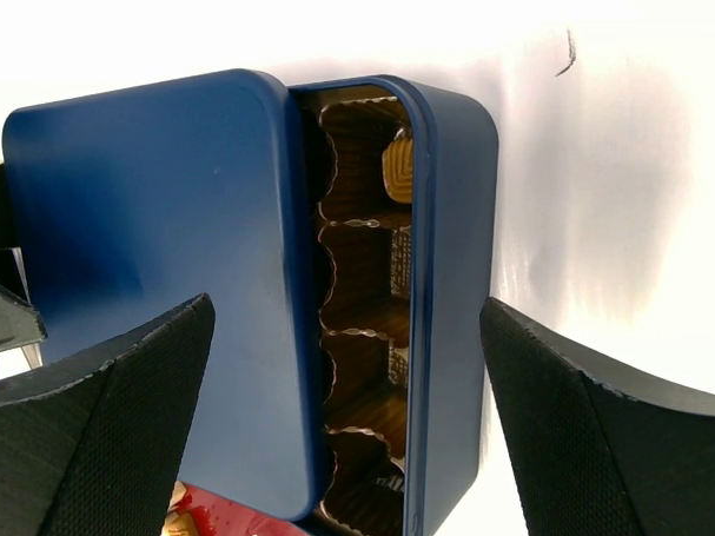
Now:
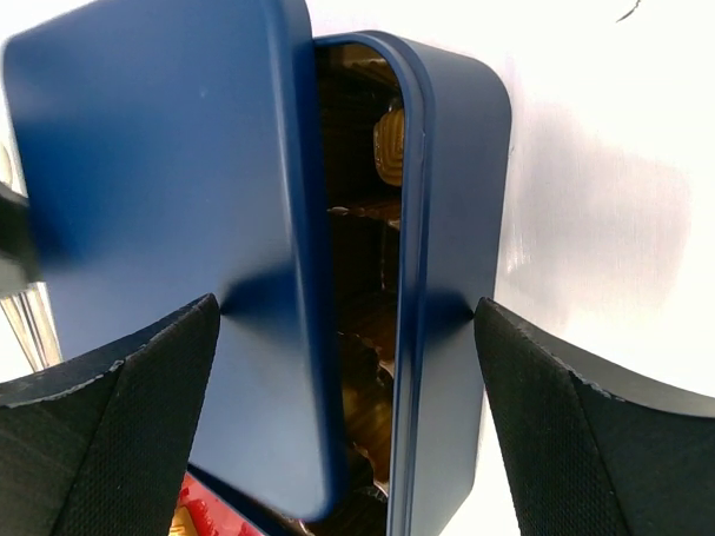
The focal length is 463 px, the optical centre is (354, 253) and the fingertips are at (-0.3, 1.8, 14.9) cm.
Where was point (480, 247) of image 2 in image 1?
[476, 252]
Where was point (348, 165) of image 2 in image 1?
[360, 185]
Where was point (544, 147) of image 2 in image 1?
[526, 167]
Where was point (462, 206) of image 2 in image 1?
[459, 216]
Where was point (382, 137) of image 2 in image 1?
[389, 161]
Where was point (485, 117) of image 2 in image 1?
[478, 141]
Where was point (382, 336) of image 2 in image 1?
[395, 330]
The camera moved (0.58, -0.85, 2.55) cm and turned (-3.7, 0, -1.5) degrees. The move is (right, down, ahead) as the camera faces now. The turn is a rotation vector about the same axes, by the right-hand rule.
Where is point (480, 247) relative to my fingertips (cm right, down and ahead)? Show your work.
Same point in image 1: (476, 252)
Lens distortion: small
Without the rotation = (476, 252) rotated by (3.7, 0, 1.5) degrees = (477, 225)
Parallax in y = 225 - 247 = -22 px
Pixels from centre = 225 - 253 = -28 px
Depth = (focal length * move down - pixels from centre * move ahead) / parallax = (463 * (-0.85) - (-28) * 2.55) / (-22) = (-393.55 - (-71.4)) / (-22) = -322.15 / (-22) = 14.6 cm
Right of the camera = (x - centre x) * depth / focal length = (480 - 354) * 14.6 / 463 = 4.0 cm
Down from the camera = (y - centre y) * depth / focal length = (247 - 253) * 14.6 / 463 = -0.2 cm
Offset = (right, down, depth) - fingertips = (4.0, -0.2, 14.6) - (-0.3, 1.8, 14.9) = (4.3, -2.0, -0.3) cm
Is that point where the fingertips would close? maybe
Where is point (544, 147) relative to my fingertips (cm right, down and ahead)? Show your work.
Same point in image 1: (526, 167)
Lens distortion: small
Without the rotation = (526, 167) rotated by (3.7, 0, 1.5) degrees = (531, 140)
Parallax in x = 531 - 544 = -13 px
Pixels from centre = 531 - 354 = 177 px
Depth = (focal length * move right - pixels from centre * move ahead) / parallax = (463 * 0.58 - 177 * 2.55) / (-13) = (268.54 - 451.35) / (-13) = -182.81 / (-13) = 14.1 cm
Right of the camera = (x - centre x) * depth / focal length = (544 - 354) * 14.1 / 463 = 5.8 cm
Down from the camera = (y - centre y) * depth / focal length = (147 - 253) * 14.1 / 463 = -3.2 cm
Offset = (right, down, depth) - fingertips = (5.8, -3.2, 14.1) - (-0.3, 1.8, 14.9) = (6.1, -5.0, -0.8) cm
Is that point where the fingertips would close? no
